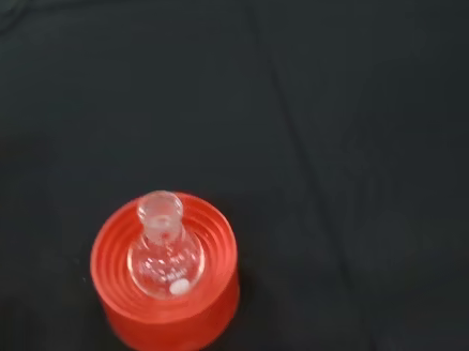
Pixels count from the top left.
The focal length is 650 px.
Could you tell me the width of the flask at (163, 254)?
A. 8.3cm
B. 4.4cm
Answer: B
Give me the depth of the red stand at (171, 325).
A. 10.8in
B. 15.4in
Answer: B
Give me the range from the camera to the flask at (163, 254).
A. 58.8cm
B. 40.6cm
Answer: B
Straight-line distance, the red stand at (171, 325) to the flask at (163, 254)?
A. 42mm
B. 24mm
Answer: A
